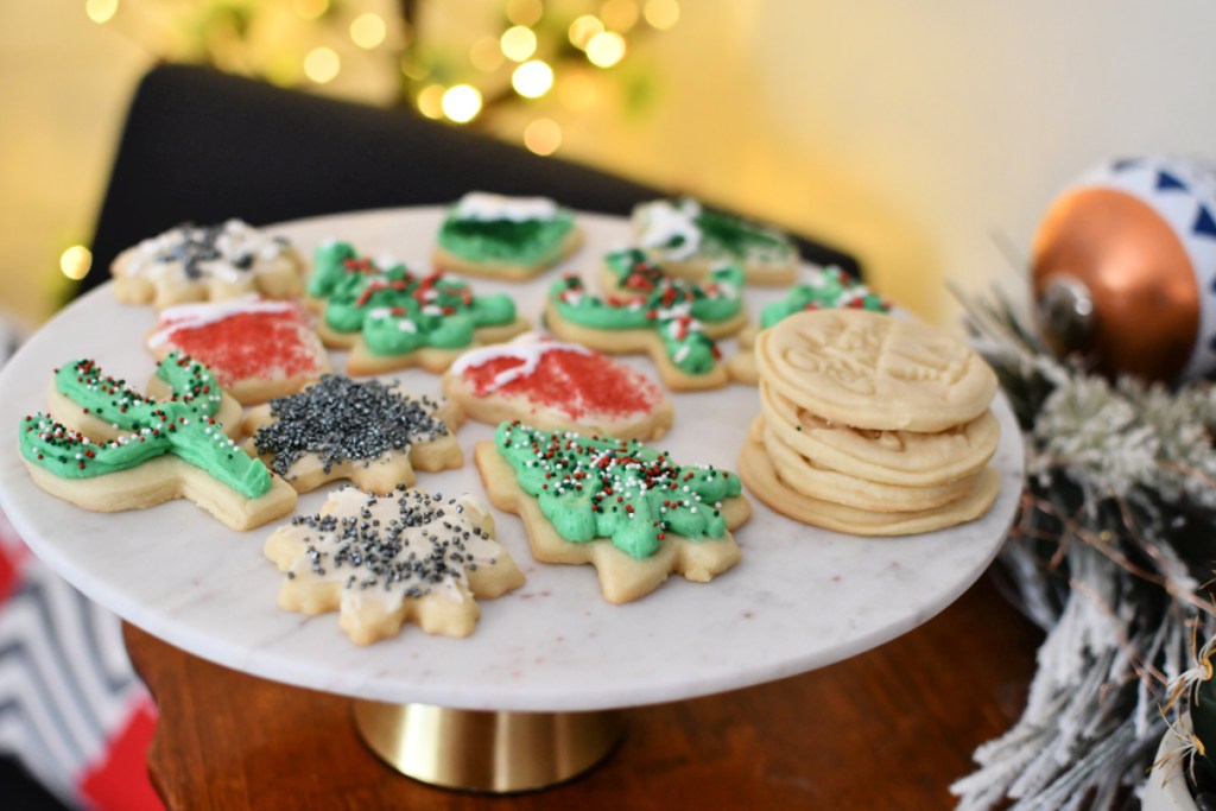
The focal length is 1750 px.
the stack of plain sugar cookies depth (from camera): 0.510 meters.
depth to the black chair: 0.881 meters.
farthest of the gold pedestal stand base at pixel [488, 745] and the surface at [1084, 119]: The surface at [1084, 119].
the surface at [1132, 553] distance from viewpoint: 0.625 meters.
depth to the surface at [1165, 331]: 0.644 meters.
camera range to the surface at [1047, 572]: 0.628 meters.
